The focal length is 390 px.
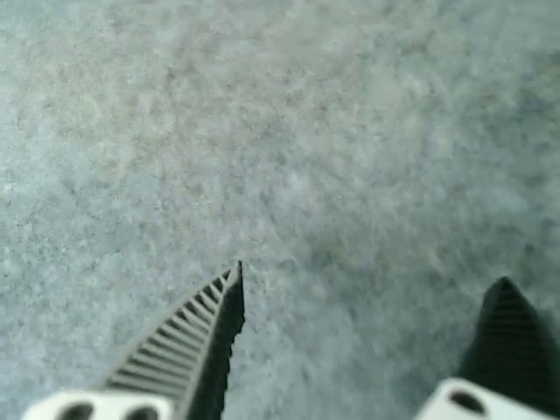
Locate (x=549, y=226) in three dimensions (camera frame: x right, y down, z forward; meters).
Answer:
(0.087, 0.004, 0.128)

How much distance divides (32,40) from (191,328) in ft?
0.722

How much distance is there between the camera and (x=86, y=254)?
0.187m

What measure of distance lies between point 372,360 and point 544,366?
67 millimetres

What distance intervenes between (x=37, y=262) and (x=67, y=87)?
0.304ft

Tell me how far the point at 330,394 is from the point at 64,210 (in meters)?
0.151

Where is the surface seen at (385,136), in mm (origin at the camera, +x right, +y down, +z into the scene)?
(41, -29, 153)

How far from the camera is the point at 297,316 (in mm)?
151

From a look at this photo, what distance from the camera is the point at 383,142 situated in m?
0.152

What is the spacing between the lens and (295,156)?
163mm

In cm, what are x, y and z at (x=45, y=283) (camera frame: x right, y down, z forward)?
(-11.4, 3.4, 19.2)

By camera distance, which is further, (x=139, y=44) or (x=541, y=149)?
(x=139, y=44)

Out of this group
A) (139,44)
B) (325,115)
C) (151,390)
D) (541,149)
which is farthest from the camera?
(139,44)

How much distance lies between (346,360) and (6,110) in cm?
22.5

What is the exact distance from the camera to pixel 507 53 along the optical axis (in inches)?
5.59

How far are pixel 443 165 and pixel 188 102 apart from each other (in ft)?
0.378

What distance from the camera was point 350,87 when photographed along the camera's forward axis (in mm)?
161

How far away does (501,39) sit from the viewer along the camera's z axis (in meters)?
0.144

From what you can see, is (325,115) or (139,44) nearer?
(325,115)

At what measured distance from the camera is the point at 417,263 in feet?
0.457

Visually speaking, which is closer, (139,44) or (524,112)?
(524,112)

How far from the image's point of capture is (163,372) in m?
0.083

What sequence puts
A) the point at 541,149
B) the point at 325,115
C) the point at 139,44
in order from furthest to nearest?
the point at 139,44 > the point at 325,115 > the point at 541,149
